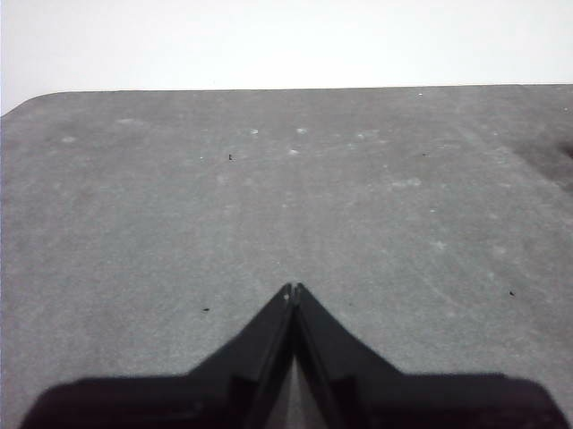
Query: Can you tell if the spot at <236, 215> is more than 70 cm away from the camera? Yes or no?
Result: No
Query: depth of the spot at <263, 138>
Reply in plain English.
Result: The spot at <263, 138> appears at a camera distance of 52.3 cm.
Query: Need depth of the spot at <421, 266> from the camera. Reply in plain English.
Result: Seen from the camera, the spot at <421, 266> lies at a depth of 31.6 cm.
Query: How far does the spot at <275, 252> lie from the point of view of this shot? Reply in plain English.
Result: In camera coordinates, the spot at <275, 252> has a depth of 32.9 cm.
